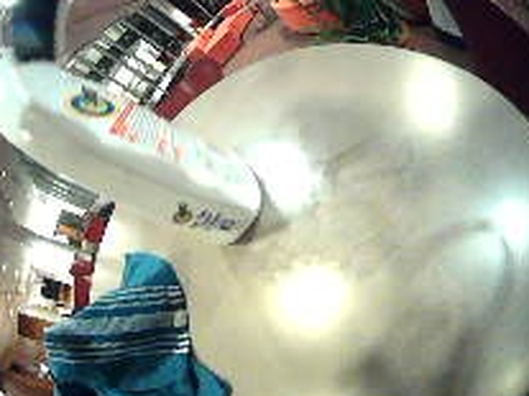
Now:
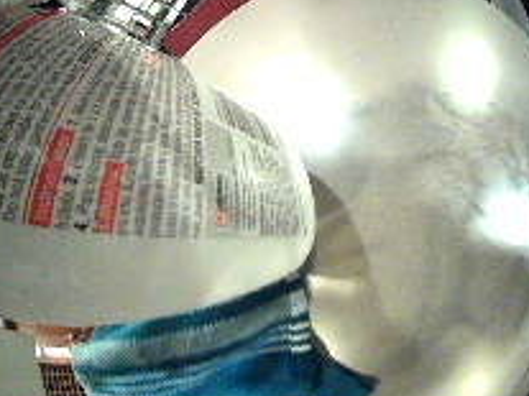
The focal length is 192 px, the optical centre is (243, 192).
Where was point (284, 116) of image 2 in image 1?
hidden
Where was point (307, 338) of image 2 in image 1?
[187, 345]
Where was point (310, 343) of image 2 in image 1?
[189, 349]
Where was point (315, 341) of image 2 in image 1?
[192, 348]
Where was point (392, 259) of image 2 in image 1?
[226, 285]
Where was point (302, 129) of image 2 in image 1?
hidden
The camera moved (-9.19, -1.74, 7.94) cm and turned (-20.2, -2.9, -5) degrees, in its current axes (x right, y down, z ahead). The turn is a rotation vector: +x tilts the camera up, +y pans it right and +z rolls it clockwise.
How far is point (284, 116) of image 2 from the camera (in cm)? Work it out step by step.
In image 1: hidden, so can't triangulate
Estimated depth ≈ 15.7 cm
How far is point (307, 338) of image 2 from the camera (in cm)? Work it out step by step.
In image 1: (187, 345)
Lens distortion: too large to triangulate
Estimated depth ≈ 10.1 cm
